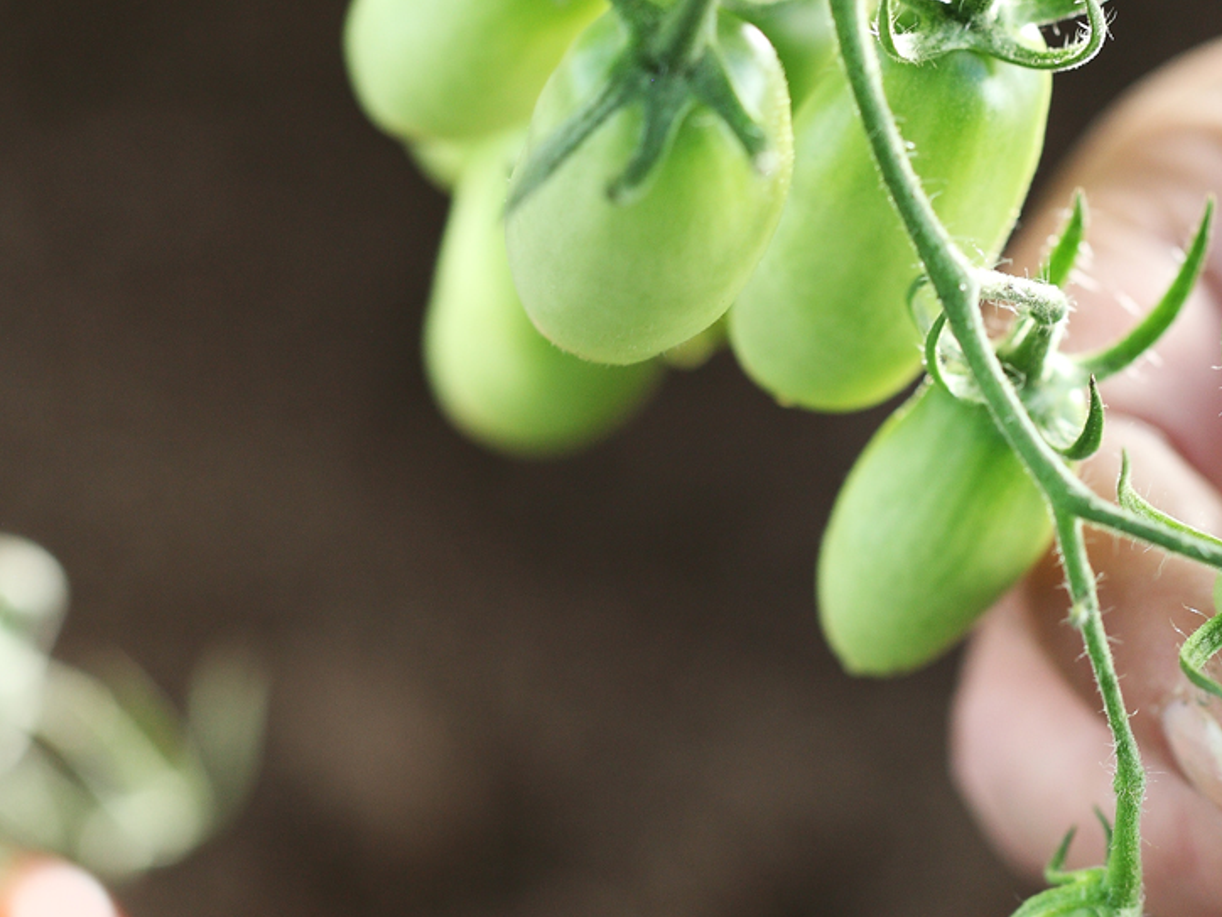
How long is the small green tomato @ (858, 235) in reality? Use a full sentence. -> The longest visible dimension of the small green tomato @ (858, 235) is 3.7 centimetres.
